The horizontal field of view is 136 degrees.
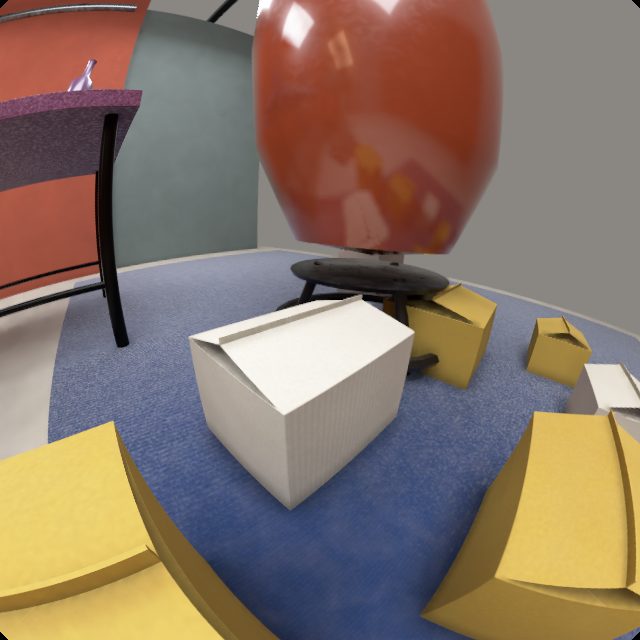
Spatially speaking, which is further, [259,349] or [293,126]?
[293,126]

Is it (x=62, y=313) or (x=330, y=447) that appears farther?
(x=62, y=313)

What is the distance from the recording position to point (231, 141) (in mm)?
2732

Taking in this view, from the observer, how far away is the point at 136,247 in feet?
7.70

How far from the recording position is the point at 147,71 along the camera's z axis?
159.4 centimetres

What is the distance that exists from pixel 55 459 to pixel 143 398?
0.51 metres

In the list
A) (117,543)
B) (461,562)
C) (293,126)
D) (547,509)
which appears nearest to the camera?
(117,543)

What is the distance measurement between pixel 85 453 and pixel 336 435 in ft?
0.99

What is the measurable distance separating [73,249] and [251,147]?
2.48 m

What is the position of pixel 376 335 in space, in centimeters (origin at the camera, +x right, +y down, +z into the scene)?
(8.8, 2.4, 41.3)

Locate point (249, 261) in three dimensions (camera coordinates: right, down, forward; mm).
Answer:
(-648, -537, 2378)

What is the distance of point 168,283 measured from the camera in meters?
1.55

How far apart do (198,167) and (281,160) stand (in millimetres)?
2809

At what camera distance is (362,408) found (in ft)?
1.23

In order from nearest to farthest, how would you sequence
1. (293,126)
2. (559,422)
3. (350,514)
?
1. (559,422)
2. (350,514)
3. (293,126)

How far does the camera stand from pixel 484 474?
354 mm

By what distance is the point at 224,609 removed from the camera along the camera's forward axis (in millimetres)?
66

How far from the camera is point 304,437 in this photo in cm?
28.4

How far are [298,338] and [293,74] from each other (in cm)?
53.0

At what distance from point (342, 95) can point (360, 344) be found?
0.45 meters

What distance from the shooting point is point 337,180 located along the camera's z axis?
0.49 m

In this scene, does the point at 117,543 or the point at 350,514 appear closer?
the point at 117,543

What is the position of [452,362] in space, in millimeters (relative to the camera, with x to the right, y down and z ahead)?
(331, 106, 612)
